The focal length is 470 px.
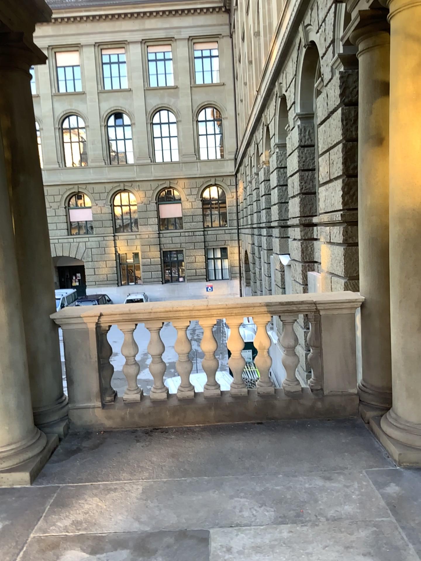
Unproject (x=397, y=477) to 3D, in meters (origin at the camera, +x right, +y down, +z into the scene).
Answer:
(1.15, 1.25, 2.85)

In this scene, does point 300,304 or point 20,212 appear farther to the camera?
point 300,304

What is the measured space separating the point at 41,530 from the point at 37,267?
1.93 meters

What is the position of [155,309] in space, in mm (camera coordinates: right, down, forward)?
(-432, 278, 3738)

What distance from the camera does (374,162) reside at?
343 cm

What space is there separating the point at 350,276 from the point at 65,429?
2.63 m

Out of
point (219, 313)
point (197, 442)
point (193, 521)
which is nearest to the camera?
point (193, 521)

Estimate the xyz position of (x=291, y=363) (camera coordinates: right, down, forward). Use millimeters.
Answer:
(693, 756, 3934)

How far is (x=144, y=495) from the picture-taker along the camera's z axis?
2834 mm

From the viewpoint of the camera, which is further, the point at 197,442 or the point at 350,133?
the point at 350,133

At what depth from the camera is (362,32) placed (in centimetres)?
354

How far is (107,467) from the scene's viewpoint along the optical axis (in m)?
3.20

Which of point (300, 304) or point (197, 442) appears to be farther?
point (300, 304)

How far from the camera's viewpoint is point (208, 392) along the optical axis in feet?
12.8

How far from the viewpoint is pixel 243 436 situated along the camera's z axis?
11.7ft

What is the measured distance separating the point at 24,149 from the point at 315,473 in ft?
10.6

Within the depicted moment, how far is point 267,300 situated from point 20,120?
243 centimetres

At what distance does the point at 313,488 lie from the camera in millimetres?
2793

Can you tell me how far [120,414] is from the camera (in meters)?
3.80

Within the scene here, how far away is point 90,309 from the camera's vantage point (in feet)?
12.3

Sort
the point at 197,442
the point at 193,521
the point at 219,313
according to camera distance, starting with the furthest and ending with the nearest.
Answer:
the point at 219,313, the point at 197,442, the point at 193,521

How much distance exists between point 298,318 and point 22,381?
7.12 feet

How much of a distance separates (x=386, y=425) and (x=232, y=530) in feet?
4.54
